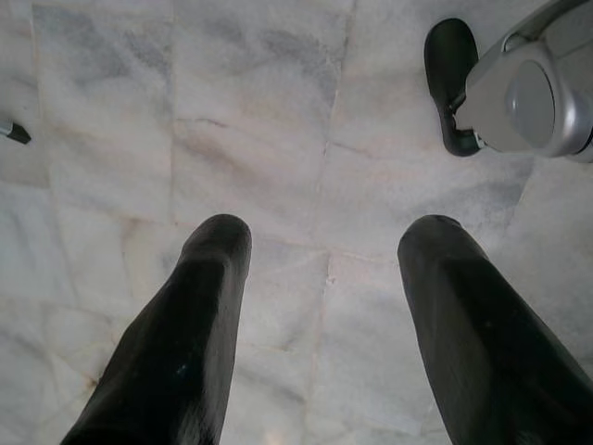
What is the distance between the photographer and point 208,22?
1.912ft

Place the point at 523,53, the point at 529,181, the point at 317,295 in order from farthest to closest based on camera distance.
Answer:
the point at 317,295
the point at 529,181
the point at 523,53

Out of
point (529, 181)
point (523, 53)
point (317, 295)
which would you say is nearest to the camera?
point (523, 53)

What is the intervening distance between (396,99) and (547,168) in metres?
0.26

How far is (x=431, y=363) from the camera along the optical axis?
8.0 cm

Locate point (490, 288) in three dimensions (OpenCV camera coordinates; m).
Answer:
(0.035, 0.012, 0.067)

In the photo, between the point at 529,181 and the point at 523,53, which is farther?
the point at 529,181

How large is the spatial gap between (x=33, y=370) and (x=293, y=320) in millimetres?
736

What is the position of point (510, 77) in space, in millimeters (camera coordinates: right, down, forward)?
(161, -112, 281)

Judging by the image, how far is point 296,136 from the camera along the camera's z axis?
0.62m

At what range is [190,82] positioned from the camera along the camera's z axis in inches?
24.52

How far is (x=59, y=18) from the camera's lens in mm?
622

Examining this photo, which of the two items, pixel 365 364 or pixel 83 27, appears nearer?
pixel 83 27

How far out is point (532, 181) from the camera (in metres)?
0.59

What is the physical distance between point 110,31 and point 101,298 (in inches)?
21.72

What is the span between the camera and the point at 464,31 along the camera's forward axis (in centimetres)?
51.4

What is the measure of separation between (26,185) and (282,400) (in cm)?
70.8

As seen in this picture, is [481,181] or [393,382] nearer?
[481,181]

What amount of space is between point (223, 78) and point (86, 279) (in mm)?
547

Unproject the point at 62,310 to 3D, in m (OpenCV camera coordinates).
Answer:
(-0.555, 0.200, 0.870)

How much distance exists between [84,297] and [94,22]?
1.871 feet

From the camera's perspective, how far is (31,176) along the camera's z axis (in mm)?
750

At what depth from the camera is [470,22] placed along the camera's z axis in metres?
0.52
